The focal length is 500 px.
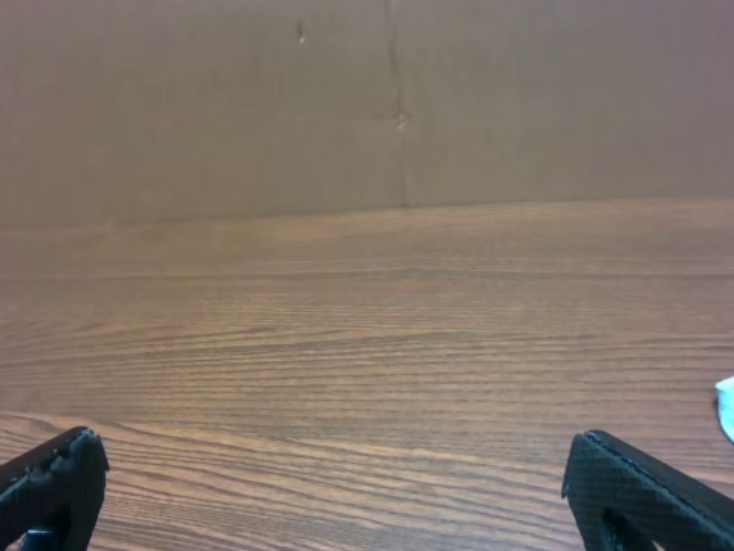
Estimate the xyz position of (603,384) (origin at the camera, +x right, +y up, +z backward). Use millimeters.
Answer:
(156, -73, -339)

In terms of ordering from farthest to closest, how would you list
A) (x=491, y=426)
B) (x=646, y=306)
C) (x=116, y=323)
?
(x=116, y=323) > (x=646, y=306) > (x=491, y=426)

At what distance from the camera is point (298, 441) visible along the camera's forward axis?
1.071ft

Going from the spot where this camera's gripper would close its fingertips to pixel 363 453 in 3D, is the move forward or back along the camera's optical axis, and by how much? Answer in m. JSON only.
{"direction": "forward", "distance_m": 0.218}

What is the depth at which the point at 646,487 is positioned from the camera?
7.5cm

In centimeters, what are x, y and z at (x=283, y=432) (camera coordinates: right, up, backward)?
(-5.7, -10.7, -33.4)

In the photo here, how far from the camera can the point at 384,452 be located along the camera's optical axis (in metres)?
0.312

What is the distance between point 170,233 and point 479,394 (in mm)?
489

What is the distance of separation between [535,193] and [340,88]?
260 millimetres

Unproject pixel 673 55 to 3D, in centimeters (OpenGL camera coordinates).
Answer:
(29.7, 21.3, -49.7)

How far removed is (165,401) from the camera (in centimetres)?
37.3

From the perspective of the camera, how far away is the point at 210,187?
668 millimetres

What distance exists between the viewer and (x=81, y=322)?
1.608ft

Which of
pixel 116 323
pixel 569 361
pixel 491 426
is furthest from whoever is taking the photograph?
pixel 116 323

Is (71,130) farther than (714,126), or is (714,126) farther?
(71,130)

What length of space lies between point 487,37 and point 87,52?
18.74 inches

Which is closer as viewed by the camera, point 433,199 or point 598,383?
point 598,383

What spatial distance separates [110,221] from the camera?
73.1cm

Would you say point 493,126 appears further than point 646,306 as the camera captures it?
Yes

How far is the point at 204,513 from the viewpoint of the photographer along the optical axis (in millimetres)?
287

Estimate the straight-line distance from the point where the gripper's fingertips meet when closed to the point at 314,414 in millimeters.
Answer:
260

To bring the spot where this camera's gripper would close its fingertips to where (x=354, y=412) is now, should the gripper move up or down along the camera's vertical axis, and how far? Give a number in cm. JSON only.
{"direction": "down", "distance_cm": 6.0}

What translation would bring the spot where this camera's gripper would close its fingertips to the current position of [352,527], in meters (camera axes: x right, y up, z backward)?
(-0.002, -0.103, -0.176)

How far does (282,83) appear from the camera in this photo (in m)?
0.575

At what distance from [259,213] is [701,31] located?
0.522 meters

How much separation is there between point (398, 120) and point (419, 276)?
0.665 ft

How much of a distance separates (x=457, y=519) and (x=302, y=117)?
0.474 meters
